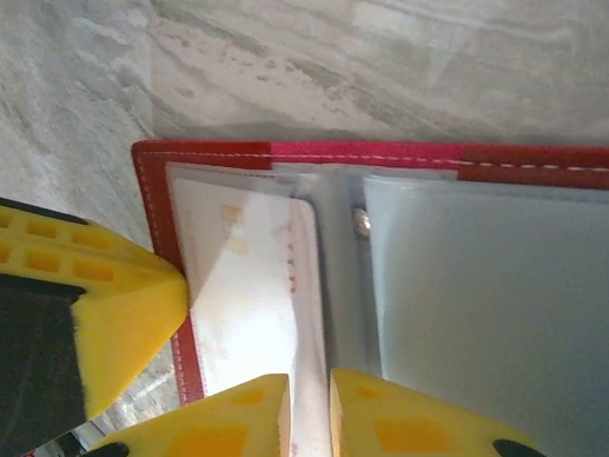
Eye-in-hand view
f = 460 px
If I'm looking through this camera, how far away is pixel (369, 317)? 0.097 metres.
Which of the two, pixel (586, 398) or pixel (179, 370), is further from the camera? Pixel (179, 370).
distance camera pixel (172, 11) 0.114 metres.
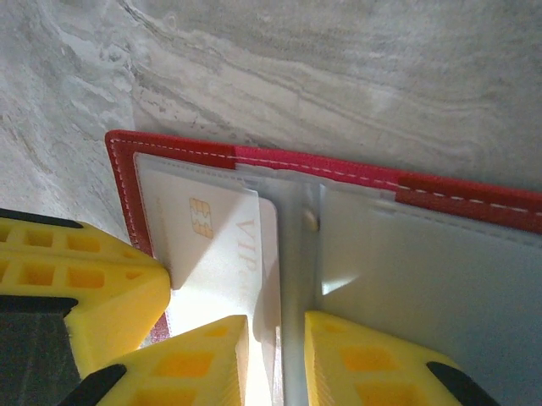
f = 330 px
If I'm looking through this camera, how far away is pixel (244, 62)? 0.081 metres.
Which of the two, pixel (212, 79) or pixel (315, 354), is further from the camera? Pixel (212, 79).
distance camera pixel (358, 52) 0.065 metres.
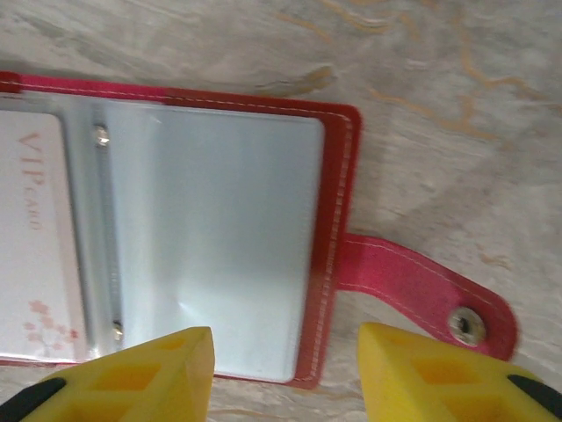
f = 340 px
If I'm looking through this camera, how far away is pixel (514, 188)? 0.111 metres.
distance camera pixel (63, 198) 0.106 metres.
